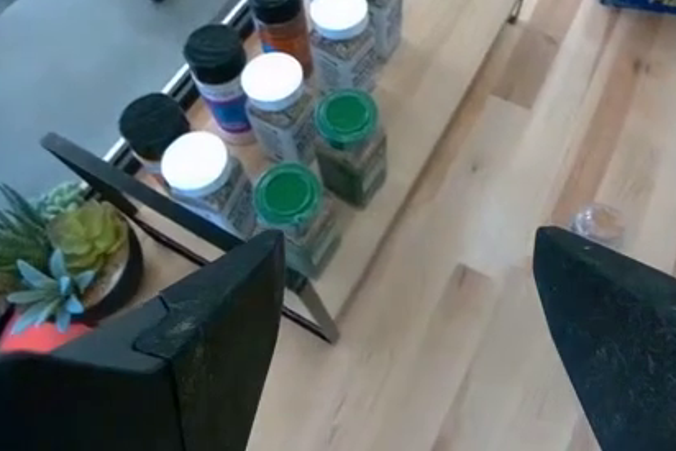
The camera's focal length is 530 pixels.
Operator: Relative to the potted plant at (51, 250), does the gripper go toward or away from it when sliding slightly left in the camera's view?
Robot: Toward
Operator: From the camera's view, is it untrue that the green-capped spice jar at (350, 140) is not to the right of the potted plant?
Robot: Yes
